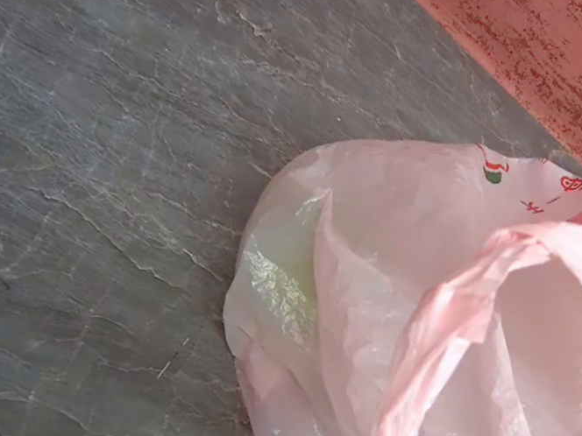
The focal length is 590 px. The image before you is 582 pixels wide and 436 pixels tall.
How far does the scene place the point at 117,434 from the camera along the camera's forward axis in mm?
261

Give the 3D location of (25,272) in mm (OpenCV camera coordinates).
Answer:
(-111, 25, 286)

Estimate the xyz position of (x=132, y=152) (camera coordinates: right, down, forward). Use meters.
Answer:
(-0.079, -0.029, 0.348)

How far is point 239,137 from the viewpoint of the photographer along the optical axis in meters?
0.389

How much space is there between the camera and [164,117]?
370mm

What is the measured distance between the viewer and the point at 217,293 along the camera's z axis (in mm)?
321

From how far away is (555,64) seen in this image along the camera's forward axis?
1.942 ft

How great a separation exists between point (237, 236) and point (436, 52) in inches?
12.38

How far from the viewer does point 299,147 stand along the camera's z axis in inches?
16.12

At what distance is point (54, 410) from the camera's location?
258 mm

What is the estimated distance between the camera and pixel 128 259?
0.311m

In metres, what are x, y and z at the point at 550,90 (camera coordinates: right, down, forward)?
(0.272, -0.124, 0.607)

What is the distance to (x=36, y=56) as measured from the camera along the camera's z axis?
0.356 metres
